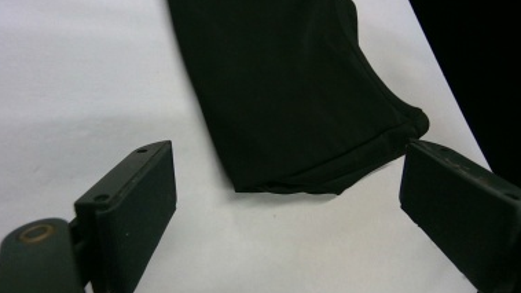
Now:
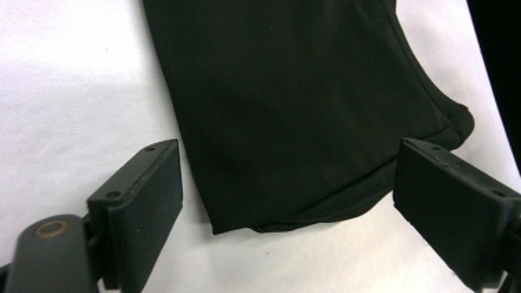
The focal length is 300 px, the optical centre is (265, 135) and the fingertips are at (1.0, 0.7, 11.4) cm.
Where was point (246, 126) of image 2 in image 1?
[252, 118]
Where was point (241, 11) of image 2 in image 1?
[243, 45]
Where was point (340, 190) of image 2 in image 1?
[324, 162]
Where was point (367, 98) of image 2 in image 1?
[339, 102]
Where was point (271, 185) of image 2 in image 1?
[273, 157]
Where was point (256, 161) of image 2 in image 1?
[261, 142]
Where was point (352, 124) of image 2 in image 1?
[329, 119]
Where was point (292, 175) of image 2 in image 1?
[287, 151]
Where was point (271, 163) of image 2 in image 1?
[272, 142]
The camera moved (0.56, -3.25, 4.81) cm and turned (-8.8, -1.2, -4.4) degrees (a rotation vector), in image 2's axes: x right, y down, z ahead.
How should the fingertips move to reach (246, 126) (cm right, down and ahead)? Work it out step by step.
Match in image 1: (252, 118)
Lens distortion: small
Corrected for the turn = (252, 118) rotated by (8.8, 1.2, 4.4) degrees = (261, 70)
Shift in y = 70 - 126 = -56 px
Pixels from centre = 70 - 135 = -65 px
Depth = (focal length × move down - pixels from centre × move ahead) / shift = (300 × (-3.25) - (-65) × 4.81) / (-56) = (-975 - (-312.65)) / (-56) = -662.35 / (-56) = 11.8 cm
Right of the camera = (x - centre x) × depth / focal length = (246 - 265) × 11.8 / 300 = -0.7 cm
Down from the camera = (y - centre y) × depth / focal length = (126 - 135) × 11.8 / 300 = -0.4 cm
Offset = (right, down, depth) - fingertips = (-0.7, -0.4, 11.8) - (1.0, 0.7, 11.4) = (-1.7, -1.1, 0.4) cm
Would the fingertips close on that exact spot? maybe
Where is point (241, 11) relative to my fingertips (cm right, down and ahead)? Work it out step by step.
Match in image 1: (243, 45)
Lens distortion: small
Corrected for the turn = (243, 45) rotated by (8.8, 1.2, 4.4) degrees = (257, -9)
Shift in y = -9 - 11 = -20 px
Pixels from centre = -9 - 135 = -144 px
Depth = (focal length × move down - pixels from centre × move ahead) / shift = (300 × (-3.25) - (-144) × 4.81) / (-20) = (-975 - (-692.64)) / (-20) = -282.36 / (-20) = 14.1 cm
Right of the camera = (x - centre x) × depth / focal length = (241 - 265) × 14.1 / 300 = -1.1 cm
Down from the camera = (y - centre y) × depth / focal length = (11 - 135) × 14.1 / 300 = -5.8 cm
Offset = (right, down, depth) - fingertips = (-1.1, -5.8, 14.1) - (1.0, 0.7, 11.4) = (-2.1, -6.5, 2.7) cm
Would the fingertips close on that exact spot? no
